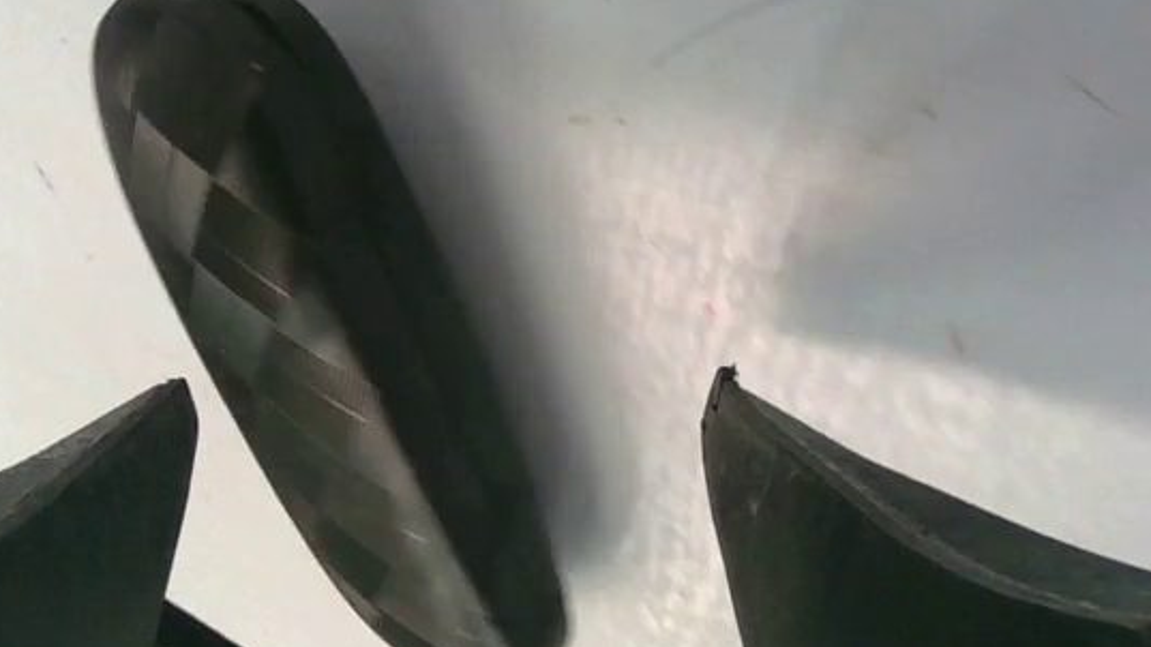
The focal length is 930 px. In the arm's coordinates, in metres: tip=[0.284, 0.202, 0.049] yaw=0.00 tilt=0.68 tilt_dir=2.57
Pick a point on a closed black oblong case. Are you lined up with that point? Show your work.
Closed black oblong case: pixel (322, 330)
Going straight down, the gripper lands at: (566, 293)
Offset right in the image: about -0.023 m
Offset up in the image: about 0.007 m, ignoring height (the point only appears below the landing spot because of the viewpoint)
Image right, in the arm's axes = (cos(yaw), sin(yaw)) = (cos(0.00), sin(0.00)) = (1.000, 0.000)
Image up, in the arm's axes = (-sin(yaw), cos(yaw)) = (0.000, 1.000)
Move = offset right * image right + offset up * image up = -0.023 * (1.000, 0.000) + 0.007 * (0.000, 1.000) = (-0.023, 0.007) m
Goal = tip + move = (0.284, 0.202) + (-0.023, 0.007) = (0.261, 0.209) m
Distance to move = sqrt((-0.023)^2 + 0.007^2) = 0.024 m
Lined up (within 0.02 m)? 0.024 >= 0.02, so no
